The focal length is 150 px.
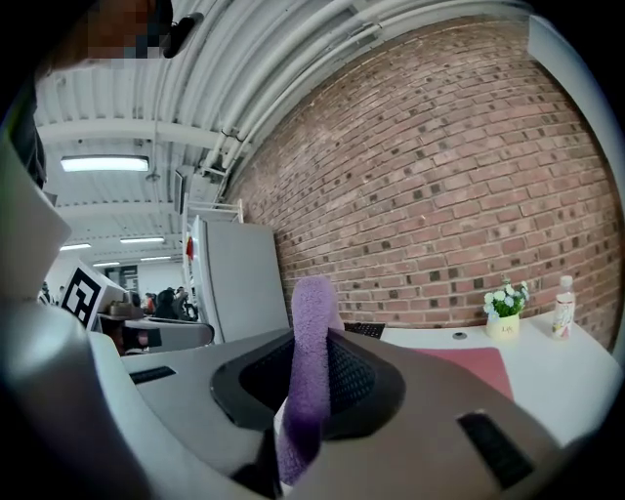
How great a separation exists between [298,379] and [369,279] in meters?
0.692

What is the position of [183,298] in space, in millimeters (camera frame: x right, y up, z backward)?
(-792, -265, -708)

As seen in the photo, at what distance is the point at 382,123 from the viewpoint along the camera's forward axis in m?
0.572

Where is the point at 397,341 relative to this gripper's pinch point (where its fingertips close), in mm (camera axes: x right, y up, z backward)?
(352, -299, -395)

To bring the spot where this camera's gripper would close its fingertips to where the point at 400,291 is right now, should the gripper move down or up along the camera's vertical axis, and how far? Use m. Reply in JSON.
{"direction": "down", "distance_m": 0.115}

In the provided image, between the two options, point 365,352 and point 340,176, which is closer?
point 365,352

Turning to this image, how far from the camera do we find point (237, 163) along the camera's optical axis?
1724mm

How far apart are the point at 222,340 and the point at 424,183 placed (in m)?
1.273

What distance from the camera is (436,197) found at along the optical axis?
482 mm

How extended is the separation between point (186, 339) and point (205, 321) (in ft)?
2.891

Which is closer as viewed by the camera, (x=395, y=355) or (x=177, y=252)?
(x=395, y=355)

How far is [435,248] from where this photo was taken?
1.657 feet

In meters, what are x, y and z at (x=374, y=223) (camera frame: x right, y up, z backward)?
(0.296, 0.153, -0.674)

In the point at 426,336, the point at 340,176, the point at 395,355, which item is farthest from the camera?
the point at 340,176

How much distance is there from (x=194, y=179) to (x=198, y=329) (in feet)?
7.625

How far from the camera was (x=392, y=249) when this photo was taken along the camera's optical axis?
0.627 meters

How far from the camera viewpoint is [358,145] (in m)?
0.677

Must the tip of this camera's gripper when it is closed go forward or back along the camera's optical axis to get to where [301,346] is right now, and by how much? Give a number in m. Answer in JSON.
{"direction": "back", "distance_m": 0.019}

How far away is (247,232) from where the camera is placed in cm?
95.0

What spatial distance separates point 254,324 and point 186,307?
1.478ft

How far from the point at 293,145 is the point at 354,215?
0.814 m

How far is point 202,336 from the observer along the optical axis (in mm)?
135

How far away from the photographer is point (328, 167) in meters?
0.817

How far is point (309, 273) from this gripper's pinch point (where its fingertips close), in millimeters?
881

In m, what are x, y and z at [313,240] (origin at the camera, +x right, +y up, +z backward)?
(0.005, 0.090, -0.936)

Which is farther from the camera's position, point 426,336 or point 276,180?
point 276,180

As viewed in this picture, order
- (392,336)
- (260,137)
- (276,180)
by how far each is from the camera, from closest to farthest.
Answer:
(392,336), (276,180), (260,137)
